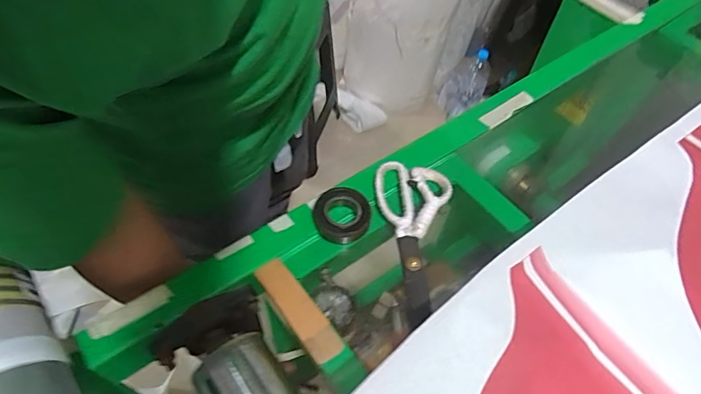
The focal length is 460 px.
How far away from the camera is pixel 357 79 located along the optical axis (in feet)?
5.756

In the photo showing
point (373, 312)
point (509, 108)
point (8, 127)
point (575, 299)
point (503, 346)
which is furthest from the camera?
point (373, 312)

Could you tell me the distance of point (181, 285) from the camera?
1.407 ft

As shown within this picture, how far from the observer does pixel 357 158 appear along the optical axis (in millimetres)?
1670

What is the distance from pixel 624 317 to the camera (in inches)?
16.86

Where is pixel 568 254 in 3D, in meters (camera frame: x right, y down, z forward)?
(0.214, 0.056, 0.453)

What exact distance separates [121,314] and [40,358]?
87mm

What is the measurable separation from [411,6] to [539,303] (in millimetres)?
1147

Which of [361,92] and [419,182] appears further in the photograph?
[361,92]

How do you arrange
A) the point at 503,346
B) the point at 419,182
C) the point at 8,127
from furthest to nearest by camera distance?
the point at 419,182 > the point at 503,346 > the point at 8,127

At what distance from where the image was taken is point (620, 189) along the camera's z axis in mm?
516

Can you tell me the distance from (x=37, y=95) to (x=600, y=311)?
46.5cm

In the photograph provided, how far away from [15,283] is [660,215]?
0.622 meters

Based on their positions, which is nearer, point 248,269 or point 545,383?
point 545,383

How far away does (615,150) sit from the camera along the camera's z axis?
3.767ft

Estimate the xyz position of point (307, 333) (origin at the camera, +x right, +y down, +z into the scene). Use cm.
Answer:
(-4.0, 12.5, 41.3)

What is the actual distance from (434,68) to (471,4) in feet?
0.762

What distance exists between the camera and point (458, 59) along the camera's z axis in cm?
175.8

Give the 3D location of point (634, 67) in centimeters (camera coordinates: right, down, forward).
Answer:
(68.5, -31.0, 113.4)

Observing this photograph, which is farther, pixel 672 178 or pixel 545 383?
pixel 672 178

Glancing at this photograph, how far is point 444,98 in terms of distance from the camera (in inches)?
69.36

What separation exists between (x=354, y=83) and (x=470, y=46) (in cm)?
47.8

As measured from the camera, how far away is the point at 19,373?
0.305 meters
